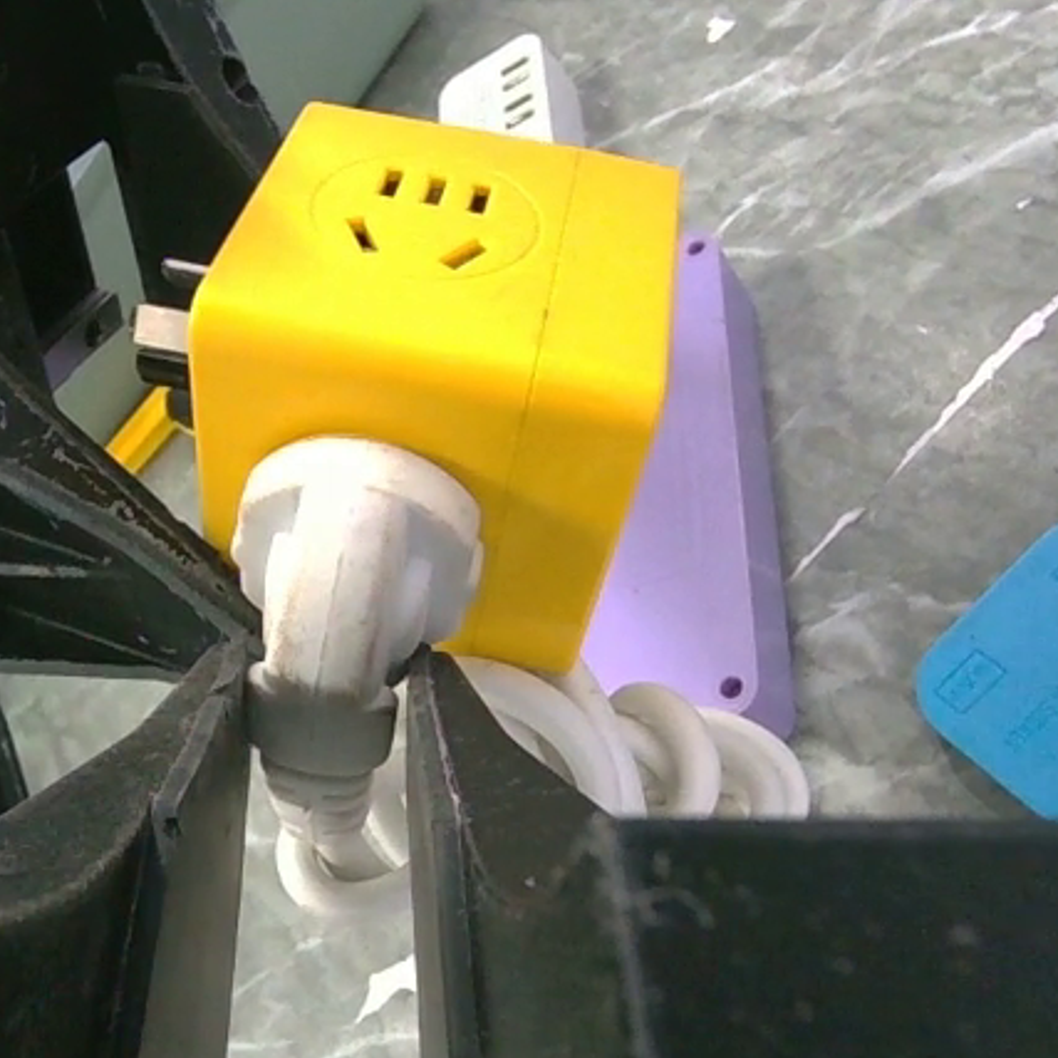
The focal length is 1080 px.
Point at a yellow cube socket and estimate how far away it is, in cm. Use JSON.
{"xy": [437, 288], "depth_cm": 13.5}
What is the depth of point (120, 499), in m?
0.153
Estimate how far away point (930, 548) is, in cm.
28.3
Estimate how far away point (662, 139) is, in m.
0.402
